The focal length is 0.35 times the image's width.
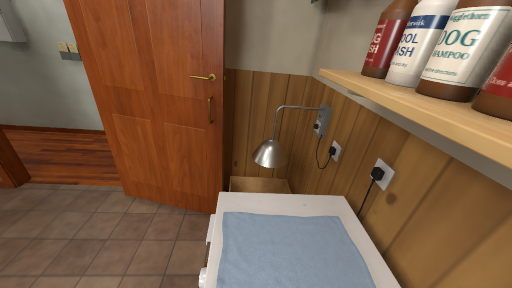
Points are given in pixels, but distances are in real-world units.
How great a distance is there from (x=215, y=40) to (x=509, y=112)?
108.7 centimetres

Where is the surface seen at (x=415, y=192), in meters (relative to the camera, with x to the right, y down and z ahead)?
(0.457, 0.139, 0.543)

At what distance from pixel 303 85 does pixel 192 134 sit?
90.5 cm

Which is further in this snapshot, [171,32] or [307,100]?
[307,100]

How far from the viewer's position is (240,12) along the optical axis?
3.962 feet

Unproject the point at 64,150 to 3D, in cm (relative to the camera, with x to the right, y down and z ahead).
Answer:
(-236.8, 8.0, 234.1)

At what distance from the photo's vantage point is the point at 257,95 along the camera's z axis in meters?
1.472

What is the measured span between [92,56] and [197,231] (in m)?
1.437

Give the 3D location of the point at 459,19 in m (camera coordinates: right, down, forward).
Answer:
(0.316, -0.193, 0.294)

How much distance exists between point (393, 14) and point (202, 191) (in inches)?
60.50

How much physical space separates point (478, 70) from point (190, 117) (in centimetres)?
126.0

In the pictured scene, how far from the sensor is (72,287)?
1152mm

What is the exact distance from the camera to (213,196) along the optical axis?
158.3cm

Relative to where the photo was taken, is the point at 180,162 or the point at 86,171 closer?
the point at 180,162

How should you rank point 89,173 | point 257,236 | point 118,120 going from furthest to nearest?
point 89,173 → point 118,120 → point 257,236

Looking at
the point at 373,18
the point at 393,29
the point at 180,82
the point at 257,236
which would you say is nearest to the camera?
the point at 393,29

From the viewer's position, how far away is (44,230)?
1442mm

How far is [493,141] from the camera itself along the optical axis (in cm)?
18.1

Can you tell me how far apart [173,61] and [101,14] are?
0.462 meters

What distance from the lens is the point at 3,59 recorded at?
2.232 m

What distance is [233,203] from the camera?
2.443 ft

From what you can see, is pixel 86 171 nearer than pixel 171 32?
No

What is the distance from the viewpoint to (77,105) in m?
2.535
